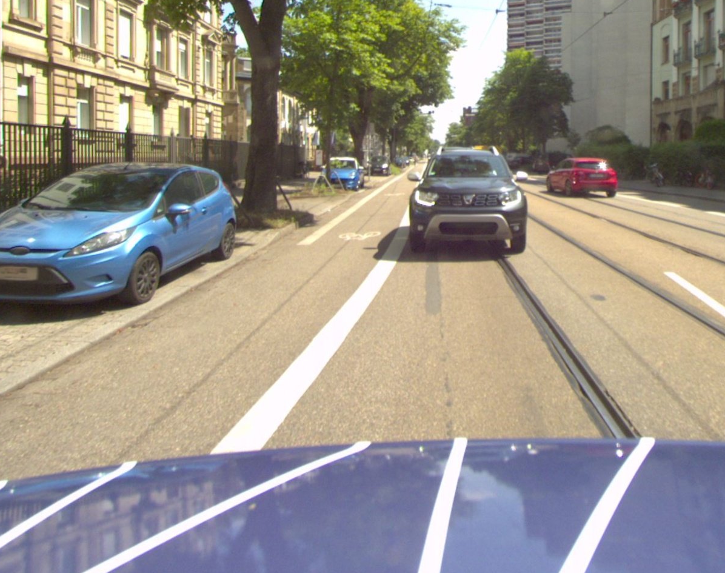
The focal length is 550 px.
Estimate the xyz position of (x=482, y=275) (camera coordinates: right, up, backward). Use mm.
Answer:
(1731, 145, -7704)

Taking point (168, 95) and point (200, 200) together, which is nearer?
point (200, 200)

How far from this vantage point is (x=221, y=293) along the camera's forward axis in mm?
7712

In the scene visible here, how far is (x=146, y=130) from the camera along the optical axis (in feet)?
92.7

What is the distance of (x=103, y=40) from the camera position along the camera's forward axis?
78.4ft

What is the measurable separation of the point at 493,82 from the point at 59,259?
226ft

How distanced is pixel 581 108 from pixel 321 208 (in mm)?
60372

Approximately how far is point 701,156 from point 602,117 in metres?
35.3

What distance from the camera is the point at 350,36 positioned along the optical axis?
1946 cm

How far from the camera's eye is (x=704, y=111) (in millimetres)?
27695

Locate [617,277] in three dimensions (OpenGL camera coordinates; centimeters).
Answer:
(352, 8, -723)

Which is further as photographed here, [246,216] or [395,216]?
[395,216]

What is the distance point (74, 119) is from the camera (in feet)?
74.5

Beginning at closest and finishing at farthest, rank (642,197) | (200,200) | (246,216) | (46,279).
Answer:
1. (46,279)
2. (200,200)
3. (246,216)
4. (642,197)

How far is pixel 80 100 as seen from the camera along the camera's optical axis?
2387 centimetres

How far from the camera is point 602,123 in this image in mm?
53439

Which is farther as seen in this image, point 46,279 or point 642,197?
point 642,197

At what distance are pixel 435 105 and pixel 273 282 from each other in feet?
166

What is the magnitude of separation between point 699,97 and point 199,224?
31656 millimetres

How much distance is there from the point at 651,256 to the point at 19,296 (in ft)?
27.1

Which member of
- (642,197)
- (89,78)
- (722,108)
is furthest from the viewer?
(722,108)

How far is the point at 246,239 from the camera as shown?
11.1m

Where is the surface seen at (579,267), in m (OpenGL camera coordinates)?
(3.29, 0.25, -7.98)
